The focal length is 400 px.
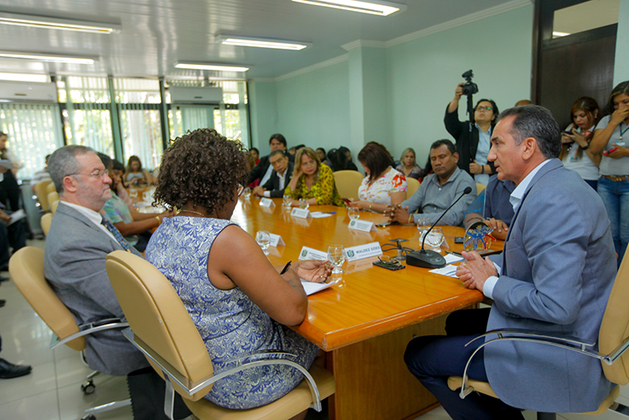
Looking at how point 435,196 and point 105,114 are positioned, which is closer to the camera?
point 435,196

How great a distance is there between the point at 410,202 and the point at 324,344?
2148 mm

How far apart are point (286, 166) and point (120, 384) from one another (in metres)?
3.05

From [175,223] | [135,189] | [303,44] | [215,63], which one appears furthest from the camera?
[215,63]

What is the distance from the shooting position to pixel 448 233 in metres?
2.29

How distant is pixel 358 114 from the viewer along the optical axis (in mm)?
7281

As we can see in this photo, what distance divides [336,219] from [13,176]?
560 centimetres

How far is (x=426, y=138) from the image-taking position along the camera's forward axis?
6652mm

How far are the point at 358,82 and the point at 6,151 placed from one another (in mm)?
5566

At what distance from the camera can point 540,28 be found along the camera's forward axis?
498cm

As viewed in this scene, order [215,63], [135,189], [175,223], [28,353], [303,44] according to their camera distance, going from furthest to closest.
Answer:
[215,63], [303,44], [135,189], [28,353], [175,223]

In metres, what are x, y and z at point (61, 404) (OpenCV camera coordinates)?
(-1.39, 1.07, 2.21)

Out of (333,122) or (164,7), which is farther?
(333,122)

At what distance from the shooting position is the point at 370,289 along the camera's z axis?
1.50m

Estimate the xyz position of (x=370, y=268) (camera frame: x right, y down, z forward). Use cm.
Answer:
(24, 26, 177)

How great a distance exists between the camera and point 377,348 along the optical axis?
179cm

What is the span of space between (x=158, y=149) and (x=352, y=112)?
540 centimetres

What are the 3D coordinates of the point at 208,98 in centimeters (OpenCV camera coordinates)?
(-270, -283, 1026)

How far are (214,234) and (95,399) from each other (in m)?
1.75

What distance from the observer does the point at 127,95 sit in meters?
9.66

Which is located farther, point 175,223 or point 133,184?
point 133,184

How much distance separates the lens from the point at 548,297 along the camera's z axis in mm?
1119

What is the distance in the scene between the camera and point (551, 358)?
3.94 feet
